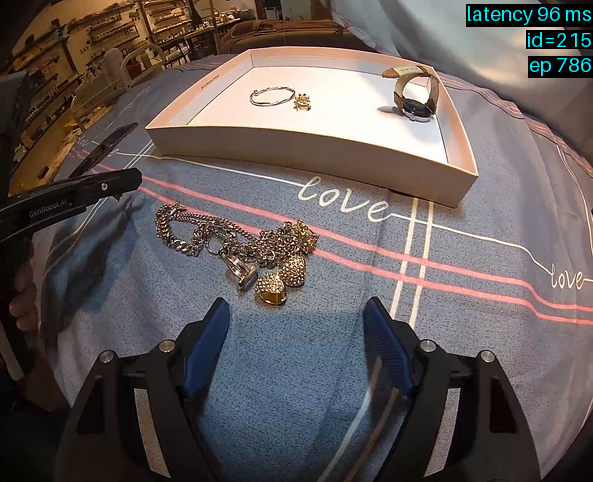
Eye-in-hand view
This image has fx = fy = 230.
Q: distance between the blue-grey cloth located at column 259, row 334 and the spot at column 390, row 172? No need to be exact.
0.13 meters.

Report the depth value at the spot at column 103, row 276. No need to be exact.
0.14 meters.

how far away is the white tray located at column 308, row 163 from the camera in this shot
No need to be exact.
0.17 meters.

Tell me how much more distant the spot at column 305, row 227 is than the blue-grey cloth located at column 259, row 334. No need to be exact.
0.03 meters.

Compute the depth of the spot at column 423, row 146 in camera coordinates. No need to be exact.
0.18 meters.

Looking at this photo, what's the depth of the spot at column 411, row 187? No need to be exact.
0.15 meters.

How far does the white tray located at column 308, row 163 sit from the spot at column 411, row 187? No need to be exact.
0.08 meters.

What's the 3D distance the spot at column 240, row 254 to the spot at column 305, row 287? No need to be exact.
0.05 meters.

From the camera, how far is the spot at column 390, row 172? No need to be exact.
0.15 meters.

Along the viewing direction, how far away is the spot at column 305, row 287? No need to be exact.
0.13 meters.

